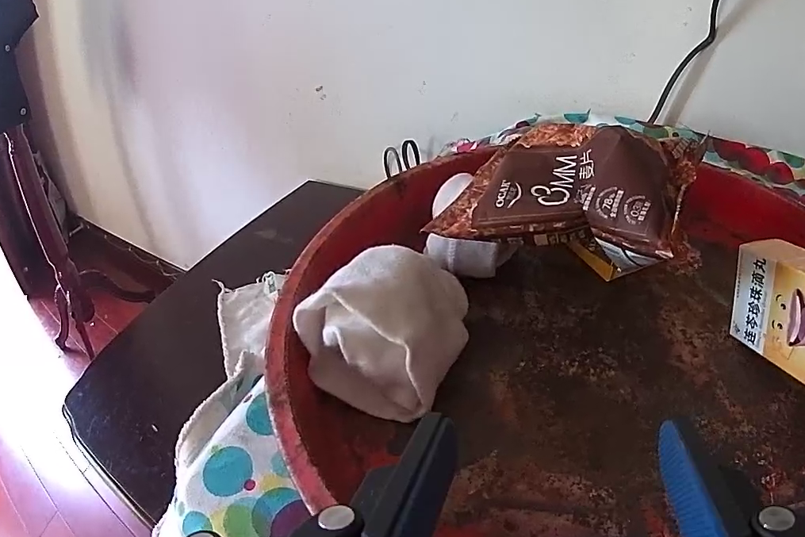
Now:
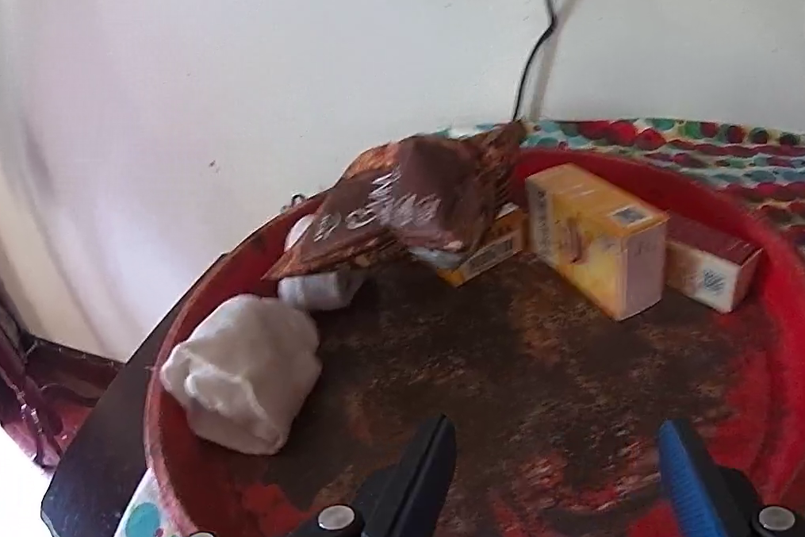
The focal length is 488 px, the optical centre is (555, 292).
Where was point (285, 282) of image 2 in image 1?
[434, 239]
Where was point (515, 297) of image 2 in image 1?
[664, 305]
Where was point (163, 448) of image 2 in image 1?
[289, 400]
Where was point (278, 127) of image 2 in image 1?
[401, 69]
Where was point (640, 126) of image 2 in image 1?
[772, 157]
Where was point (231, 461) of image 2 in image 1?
[351, 420]
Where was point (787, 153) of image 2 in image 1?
out of view
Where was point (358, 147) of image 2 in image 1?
[482, 109]
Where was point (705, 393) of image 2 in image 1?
out of view
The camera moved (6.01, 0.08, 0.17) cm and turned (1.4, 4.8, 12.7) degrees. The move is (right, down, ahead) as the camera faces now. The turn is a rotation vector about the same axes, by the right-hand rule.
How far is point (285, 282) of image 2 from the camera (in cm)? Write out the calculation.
In image 1: (434, 239)
Lens distortion: too large to triangulate
Depth ≈ 23.1 cm
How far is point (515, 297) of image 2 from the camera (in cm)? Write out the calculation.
In image 1: (664, 305)
Lens distortion: small
With the camera's turn undone = (664, 305) rotated by (-1.4, -4.8, -12.7) degrees = (624, 297)
Disparity in x = 624 − 515 = 109 px
Pixels from centre = 624 − 555 = 69 px
Depth = (focal length × move right − pixels from centre × move ahead) / disparity = (488 × 6.01 − 69 × 0.17) / 109 = (2932.88 − 11.73) / 109 = 2921.15 / 109 = 26.8 cm
